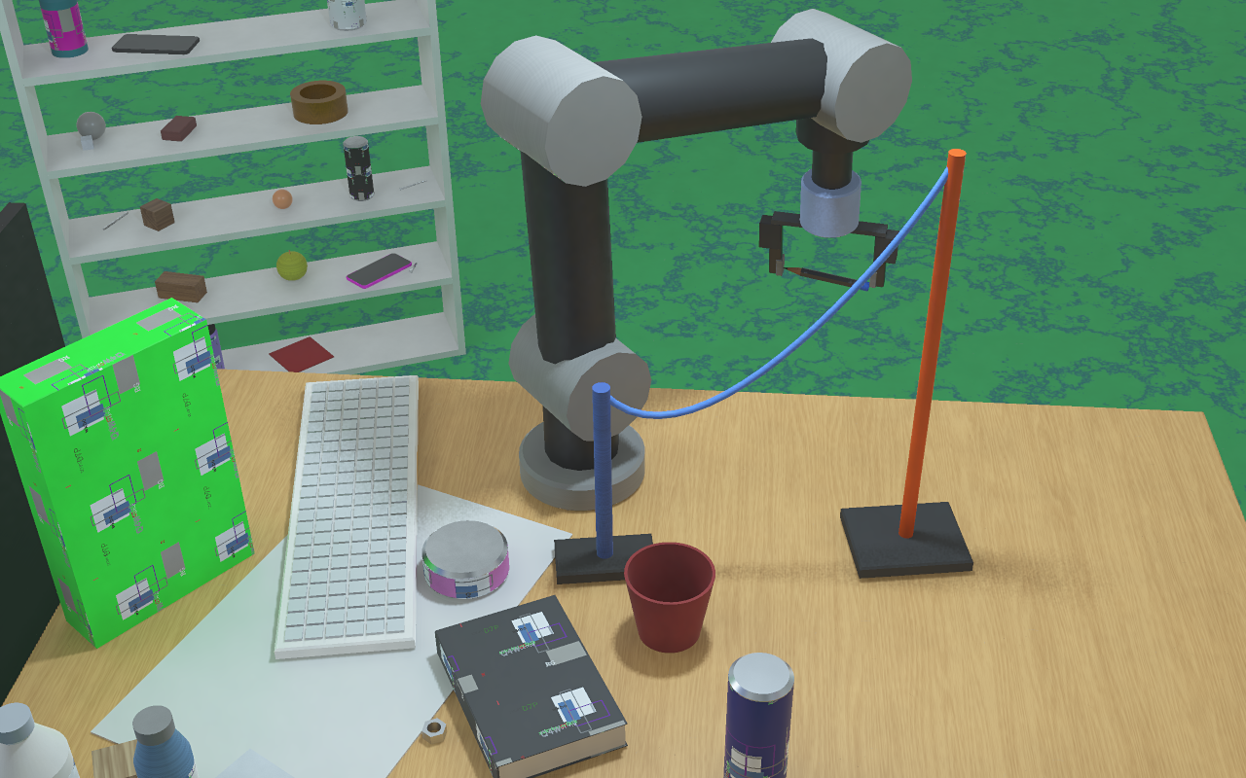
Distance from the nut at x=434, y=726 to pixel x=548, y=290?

0.42 m

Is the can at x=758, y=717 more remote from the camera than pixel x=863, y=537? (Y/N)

N

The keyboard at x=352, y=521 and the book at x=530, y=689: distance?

0.32 m

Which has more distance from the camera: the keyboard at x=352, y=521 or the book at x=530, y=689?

the keyboard

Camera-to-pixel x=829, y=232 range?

1.61 m

